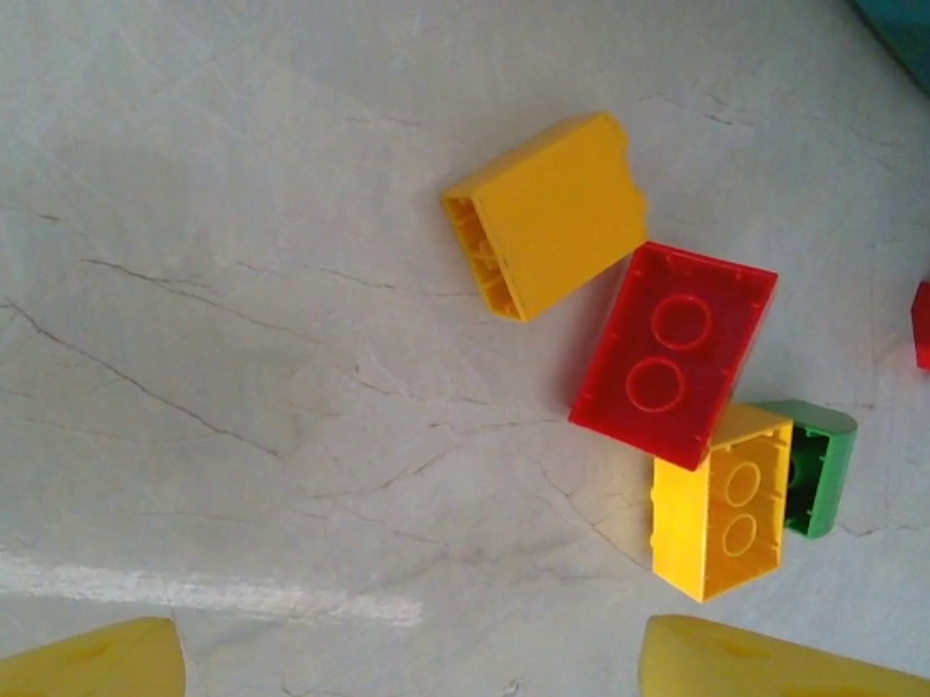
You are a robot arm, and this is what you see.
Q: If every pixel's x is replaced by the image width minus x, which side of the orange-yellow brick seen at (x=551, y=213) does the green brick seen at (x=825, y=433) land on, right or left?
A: left
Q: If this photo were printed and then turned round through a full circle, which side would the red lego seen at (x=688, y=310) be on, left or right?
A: right
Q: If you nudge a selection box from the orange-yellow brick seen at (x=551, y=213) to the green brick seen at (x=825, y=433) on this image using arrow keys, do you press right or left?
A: right
